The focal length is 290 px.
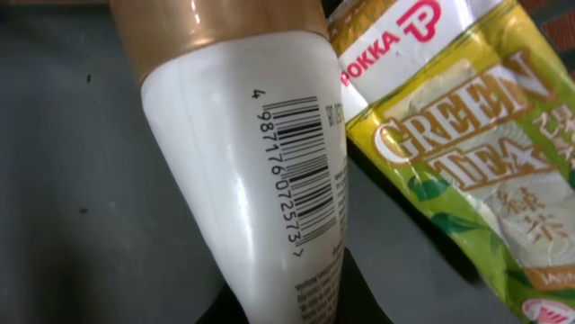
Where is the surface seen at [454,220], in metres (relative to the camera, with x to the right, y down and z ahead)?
(0.058, 0.020, 0.102)

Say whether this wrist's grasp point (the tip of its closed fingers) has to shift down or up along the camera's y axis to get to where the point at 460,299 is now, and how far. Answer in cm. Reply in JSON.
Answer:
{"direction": "down", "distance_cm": 2.9}

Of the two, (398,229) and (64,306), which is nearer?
(64,306)

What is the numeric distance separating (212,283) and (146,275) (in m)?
0.022

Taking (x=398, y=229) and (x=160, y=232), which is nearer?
(x=160, y=232)

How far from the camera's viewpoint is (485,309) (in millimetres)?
135

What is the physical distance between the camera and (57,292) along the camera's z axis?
0.093 meters

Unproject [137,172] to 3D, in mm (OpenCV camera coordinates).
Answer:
(-52, 3, 101)

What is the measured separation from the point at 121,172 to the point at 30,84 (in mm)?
39

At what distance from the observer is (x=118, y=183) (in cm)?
9.9

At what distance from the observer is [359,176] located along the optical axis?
12.3cm

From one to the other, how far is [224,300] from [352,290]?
29mm

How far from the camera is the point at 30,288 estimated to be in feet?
0.298

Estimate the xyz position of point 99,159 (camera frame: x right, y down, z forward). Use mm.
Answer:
(-64, -1, 98)

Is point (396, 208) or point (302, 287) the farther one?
point (396, 208)

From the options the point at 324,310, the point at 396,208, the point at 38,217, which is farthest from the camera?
the point at 396,208

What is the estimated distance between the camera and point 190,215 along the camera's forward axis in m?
0.105

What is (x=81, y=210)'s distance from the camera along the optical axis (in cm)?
9.5

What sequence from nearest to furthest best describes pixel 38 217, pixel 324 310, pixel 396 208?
pixel 324 310
pixel 38 217
pixel 396 208

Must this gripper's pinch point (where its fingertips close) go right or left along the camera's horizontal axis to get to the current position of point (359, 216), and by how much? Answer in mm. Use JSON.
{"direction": "right", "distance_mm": 31}

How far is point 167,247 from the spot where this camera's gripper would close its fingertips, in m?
0.042

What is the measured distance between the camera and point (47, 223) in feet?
0.305

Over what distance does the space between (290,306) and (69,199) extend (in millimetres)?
82

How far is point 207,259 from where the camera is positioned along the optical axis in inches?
4.15

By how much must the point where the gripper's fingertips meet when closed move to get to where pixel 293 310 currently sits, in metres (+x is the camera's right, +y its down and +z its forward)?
(0.002, -0.003, -0.034)

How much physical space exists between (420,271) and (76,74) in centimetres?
15.5
